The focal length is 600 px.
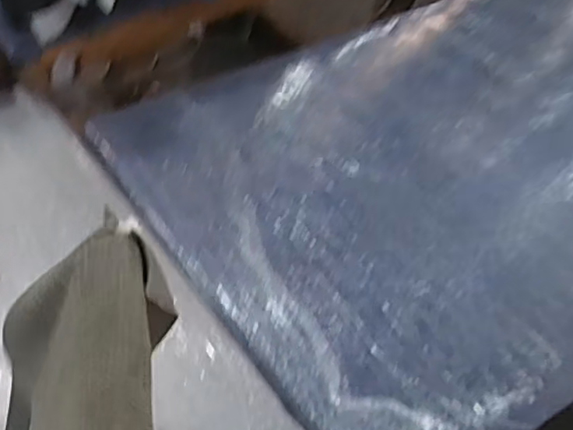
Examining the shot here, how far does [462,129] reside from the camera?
148.3cm

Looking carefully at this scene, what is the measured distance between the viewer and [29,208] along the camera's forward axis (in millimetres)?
1017

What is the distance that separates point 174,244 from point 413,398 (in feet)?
1.473

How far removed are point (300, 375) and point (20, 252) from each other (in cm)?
50.0

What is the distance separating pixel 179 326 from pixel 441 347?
41.2 cm

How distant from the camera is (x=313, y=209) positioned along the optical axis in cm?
116.1

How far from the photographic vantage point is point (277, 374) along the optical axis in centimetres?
91.9

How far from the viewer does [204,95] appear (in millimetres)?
1291

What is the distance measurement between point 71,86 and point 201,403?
80.2cm

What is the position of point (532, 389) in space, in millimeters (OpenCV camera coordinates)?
(358, 272, 1007)

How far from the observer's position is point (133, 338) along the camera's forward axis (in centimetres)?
44.3

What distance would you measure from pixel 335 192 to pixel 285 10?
0.842m

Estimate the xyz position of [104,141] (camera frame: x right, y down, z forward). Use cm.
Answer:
(-36.0, -14.4, 116.2)

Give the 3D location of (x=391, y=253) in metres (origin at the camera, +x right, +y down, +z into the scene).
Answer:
(0.169, 0.075, 1.133)

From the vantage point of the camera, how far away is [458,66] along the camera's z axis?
1537 mm

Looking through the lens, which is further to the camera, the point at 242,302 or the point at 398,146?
the point at 398,146

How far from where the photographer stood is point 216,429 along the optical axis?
837 millimetres

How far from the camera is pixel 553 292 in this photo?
3.753 feet

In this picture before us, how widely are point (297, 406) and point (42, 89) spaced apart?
0.847 metres
